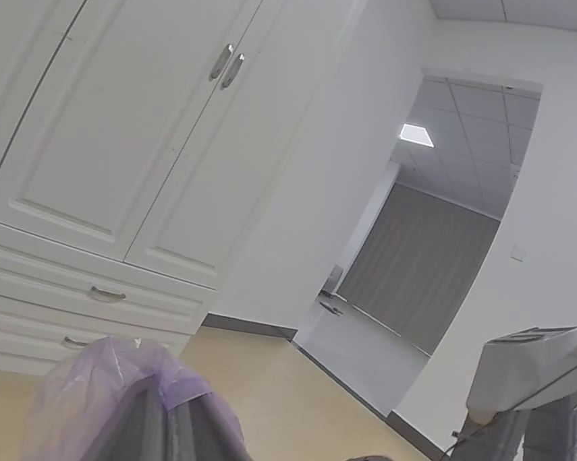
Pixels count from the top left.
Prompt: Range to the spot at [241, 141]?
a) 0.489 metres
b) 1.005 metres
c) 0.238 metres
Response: b)

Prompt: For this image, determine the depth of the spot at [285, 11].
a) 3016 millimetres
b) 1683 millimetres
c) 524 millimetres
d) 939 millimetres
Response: d)

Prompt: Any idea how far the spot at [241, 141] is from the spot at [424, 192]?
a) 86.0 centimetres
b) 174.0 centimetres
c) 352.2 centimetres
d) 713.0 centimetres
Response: d)

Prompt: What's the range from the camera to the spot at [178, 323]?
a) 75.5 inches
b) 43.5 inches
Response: b)

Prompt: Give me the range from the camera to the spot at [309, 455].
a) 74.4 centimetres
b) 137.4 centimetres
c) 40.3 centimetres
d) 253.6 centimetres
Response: b)

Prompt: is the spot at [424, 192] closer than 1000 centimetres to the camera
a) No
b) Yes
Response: b)

